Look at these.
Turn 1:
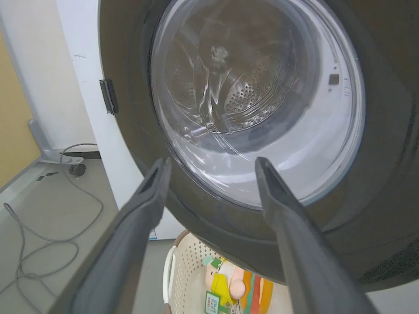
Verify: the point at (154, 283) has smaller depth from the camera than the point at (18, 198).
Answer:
Yes.
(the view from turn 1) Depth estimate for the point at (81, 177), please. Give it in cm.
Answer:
Around 98.0cm.
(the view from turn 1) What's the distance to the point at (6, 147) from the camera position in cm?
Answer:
Depth: 82.0cm.
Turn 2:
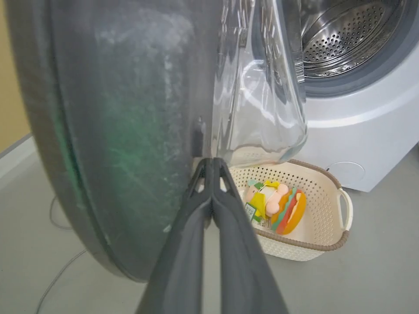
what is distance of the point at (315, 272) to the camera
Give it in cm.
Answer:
About 52.8cm.
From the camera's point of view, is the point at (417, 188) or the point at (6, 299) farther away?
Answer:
Farther: the point at (417, 188)
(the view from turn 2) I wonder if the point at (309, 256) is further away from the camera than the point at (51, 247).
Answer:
No.
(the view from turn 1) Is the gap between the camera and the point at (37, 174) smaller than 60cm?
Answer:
No.
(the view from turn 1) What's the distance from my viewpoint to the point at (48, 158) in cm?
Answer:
99.9cm or so.
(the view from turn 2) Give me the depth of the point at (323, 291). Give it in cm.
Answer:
That's 49.8cm.
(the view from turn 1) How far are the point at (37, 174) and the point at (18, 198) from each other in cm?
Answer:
Estimated: 14.1cm.
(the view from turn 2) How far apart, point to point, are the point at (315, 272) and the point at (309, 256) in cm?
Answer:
Somewhere around 9.9cm.
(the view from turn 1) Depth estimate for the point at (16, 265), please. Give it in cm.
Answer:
It's 62.4cm away.
